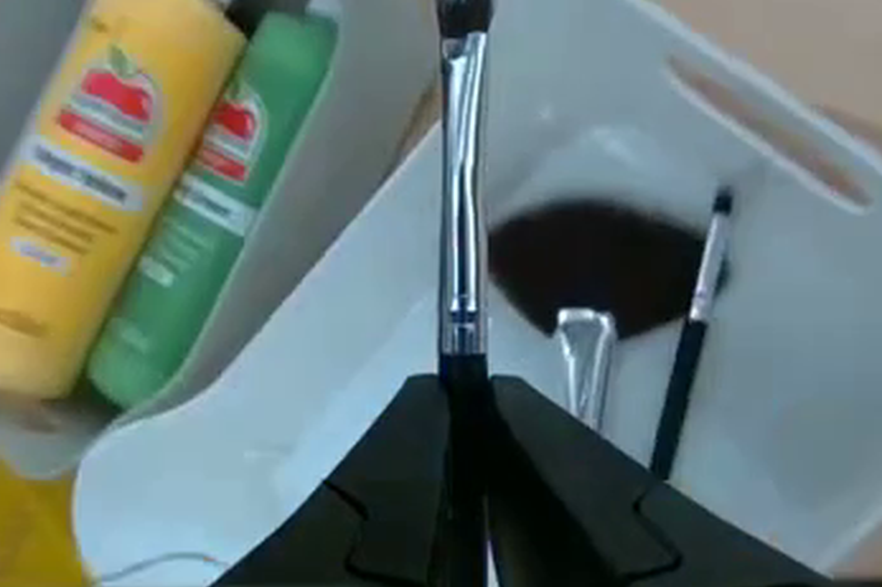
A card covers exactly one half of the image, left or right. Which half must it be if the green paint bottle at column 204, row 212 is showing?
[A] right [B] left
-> A
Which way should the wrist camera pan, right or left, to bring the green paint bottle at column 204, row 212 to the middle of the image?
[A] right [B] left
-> B
